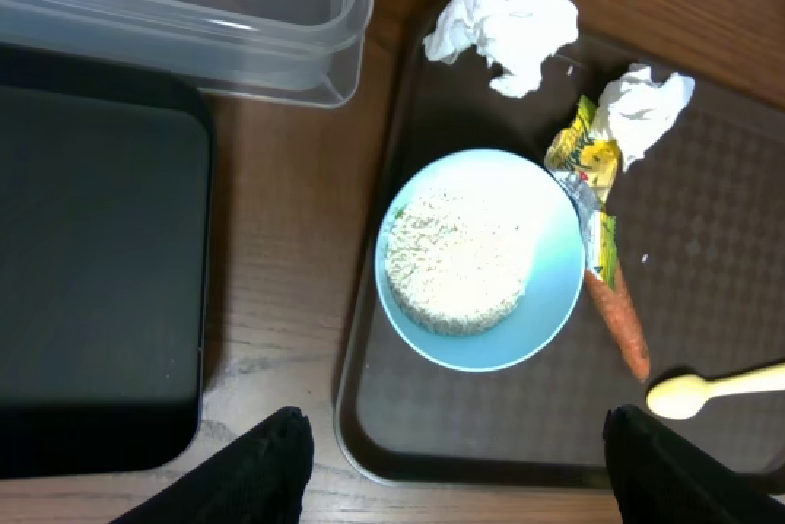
Q1. What is the lateral distance, with direction, from the gripper tips to the carrot?
A1. Right: 0.104m

Q2. Which is the closer one to the gripper tips, the yellow spoon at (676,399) or the bowl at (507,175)?
A2. The bowl

Q3. If we only count the gripper's forward direction, how far is the carrot from the fingertips?
A3. 0.197m

